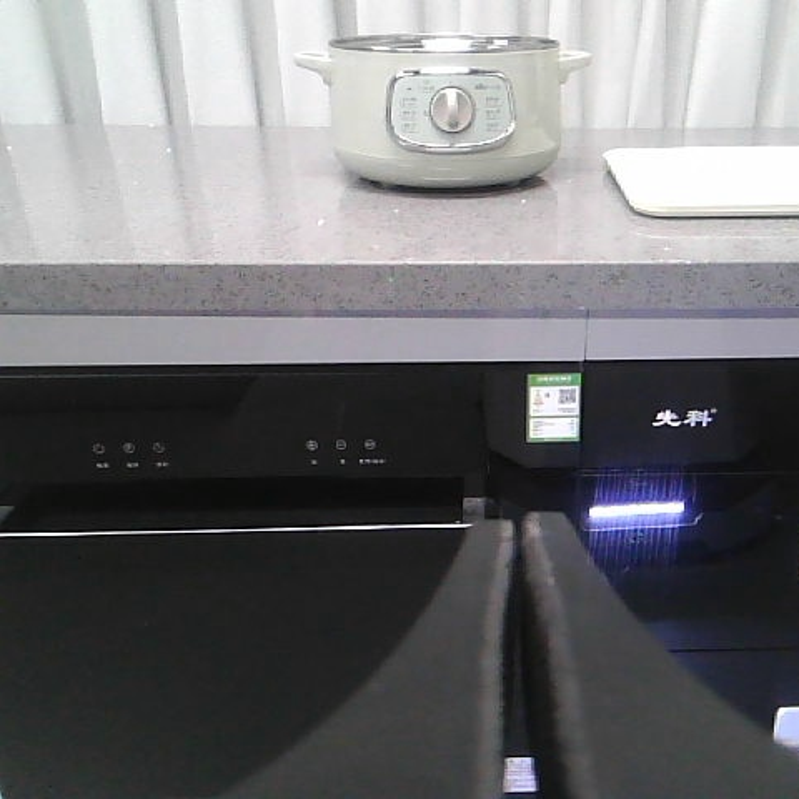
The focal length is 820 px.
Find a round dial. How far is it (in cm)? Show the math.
Pixel: (451, 104)
Edge pixels: (451, 87), (451, 132)
Apparent span = 132 - 87 = 45 px
Physical span ~ 3.9 cm
Depth = focal length * physical span / apparent span = 820 * 3.9 / 45 = 71.1 cm
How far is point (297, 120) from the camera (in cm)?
119.3
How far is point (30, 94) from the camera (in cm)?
118.1
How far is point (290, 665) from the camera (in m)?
0.78
